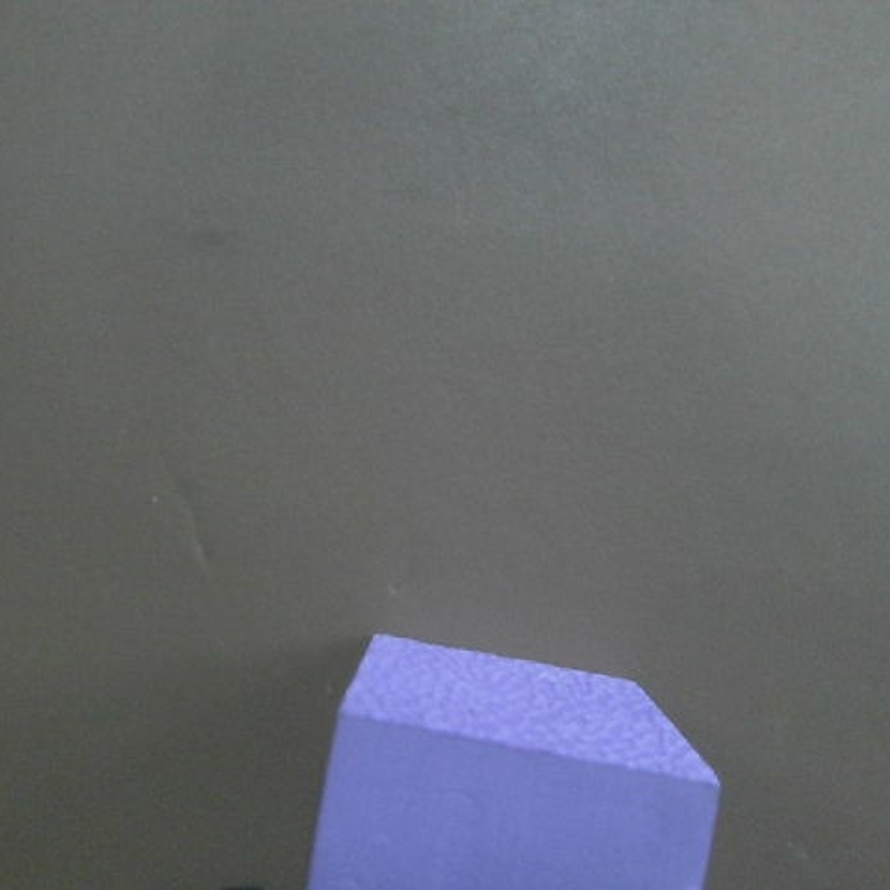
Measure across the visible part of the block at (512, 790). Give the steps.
Real size ≈ 5.9 cm
Opposite edges: (331, 759), (713, 825)
Size in pixels = √((713 − 331)² + (825 − 759)²) = 388 px
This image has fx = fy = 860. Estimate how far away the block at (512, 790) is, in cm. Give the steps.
Distance = focal length × real size / size in pixels = 860 × 5.9 / 388 = 13.1 cm
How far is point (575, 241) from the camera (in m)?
0.194
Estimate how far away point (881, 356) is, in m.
0.193
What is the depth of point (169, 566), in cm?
19.2
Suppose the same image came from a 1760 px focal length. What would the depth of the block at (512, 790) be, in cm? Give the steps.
Distance = focal length × real size / size in pixels = 1760 × 5.9 / 388 = 26.8 cm
